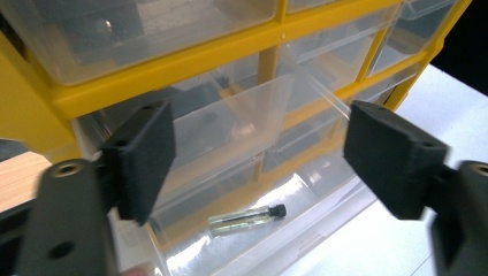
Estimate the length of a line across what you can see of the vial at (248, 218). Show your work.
Physical size: about 8.7 cm
Edges: (211, 227), (285, 210)
Size in pixels = sqrt((285 - 211)^2 + (227 - 210)^2) = 76 px
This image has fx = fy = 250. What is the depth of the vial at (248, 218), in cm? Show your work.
Depth = focal length * physical size / size in pixels = 250 * 8.7 / 76 = 28.6 cm
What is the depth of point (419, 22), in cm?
25.1
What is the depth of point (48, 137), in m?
0.10
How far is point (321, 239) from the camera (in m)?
0.28
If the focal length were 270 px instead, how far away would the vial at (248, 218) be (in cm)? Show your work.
Depth = focal length * physical size / size in pixels = 270 * 8.7 / 76 = 30.9 cm
